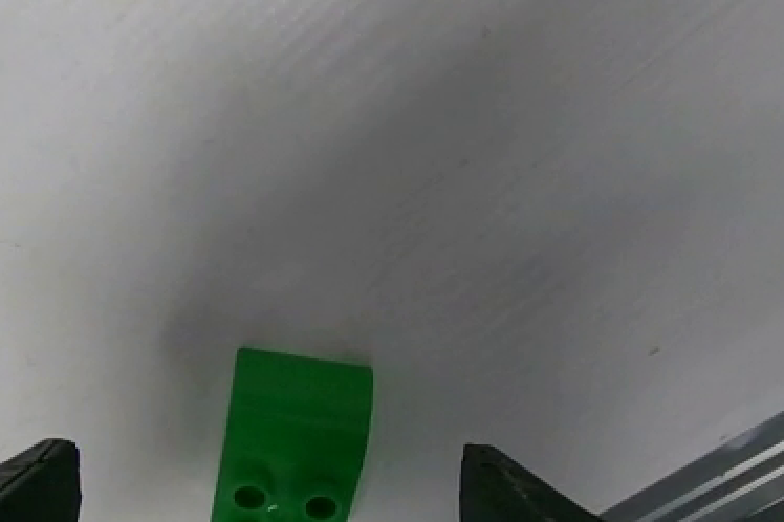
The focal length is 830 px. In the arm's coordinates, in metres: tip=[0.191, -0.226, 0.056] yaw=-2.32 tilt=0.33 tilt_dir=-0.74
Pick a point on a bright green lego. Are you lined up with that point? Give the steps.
Bright green lego: at (298, 422)
Where the gripper would land: (271, 372)
Error right in the picture ≈ 0.006 m
Error up in the picture ≈ -0.008 m
Picture right, in the arm's axes = (cos(yaw), sin(yaw)) = (cos(-2.32), sin(-2.32)) = (-0.681, -0.732)
Picture up, in the arm's axes = (-sin(yaw), cos(yaw)) = (0.732, -0.681)
Move = error right × picture right + error up × picture up = 0.006 × (-0.681, -0.732) + (-0.008) × (0.732, -0.681) = (-0.010, 0.001) m
Target = tip + move = (0.191, -0.226) + (-0.010, 0.001) = (0.181, -0.225) m
Length of the move = √((-0.010)² + 0.001²) = 0.010 m
Lined up (within 0.02 m)? 0.010 < 0.02, so yes
